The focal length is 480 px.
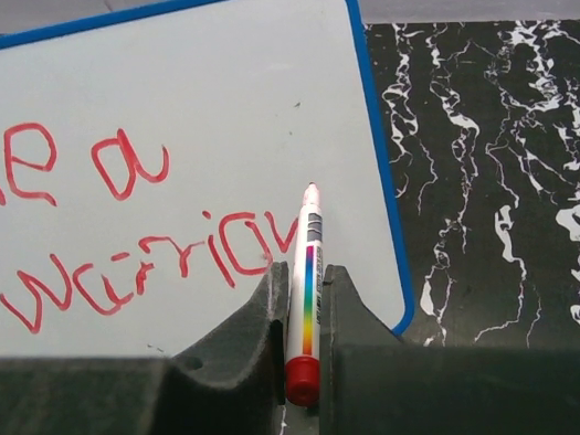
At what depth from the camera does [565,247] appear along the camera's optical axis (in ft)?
1.062

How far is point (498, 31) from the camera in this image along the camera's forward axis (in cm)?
50.0

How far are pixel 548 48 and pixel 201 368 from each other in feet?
1.770

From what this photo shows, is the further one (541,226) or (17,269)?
(541,226)

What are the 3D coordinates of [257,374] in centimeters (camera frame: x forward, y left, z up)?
(6.5, 0.4, -2.1)

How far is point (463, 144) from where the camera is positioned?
405 millimetres

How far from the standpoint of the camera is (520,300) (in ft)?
1.004

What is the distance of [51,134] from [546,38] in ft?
1.549

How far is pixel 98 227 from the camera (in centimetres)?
26.7

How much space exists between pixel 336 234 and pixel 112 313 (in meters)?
0.134

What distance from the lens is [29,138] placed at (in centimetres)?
25.3

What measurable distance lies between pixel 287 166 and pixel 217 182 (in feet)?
0.127

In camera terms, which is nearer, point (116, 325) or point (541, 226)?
point (116, 325)

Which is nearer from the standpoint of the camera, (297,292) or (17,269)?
(297,292)

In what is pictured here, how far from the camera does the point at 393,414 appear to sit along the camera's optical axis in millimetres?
30

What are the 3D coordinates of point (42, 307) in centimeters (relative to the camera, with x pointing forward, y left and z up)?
(27.8, 13.6, -5.0)

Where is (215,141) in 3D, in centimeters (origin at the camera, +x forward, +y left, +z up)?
(25.4, 3.8, 3.9)

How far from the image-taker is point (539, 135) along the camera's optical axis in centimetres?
39.4

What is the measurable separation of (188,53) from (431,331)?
22.0cm

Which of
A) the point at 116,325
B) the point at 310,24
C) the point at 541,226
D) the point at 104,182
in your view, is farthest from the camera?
the point at 541,226

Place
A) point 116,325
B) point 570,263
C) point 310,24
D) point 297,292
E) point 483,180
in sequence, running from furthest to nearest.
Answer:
1. point 483,180
2. point 570,263
3. point 116,325
4. point 310,24
5. point 297,292

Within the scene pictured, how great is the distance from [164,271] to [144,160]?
62 mm

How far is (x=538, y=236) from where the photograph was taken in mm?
333
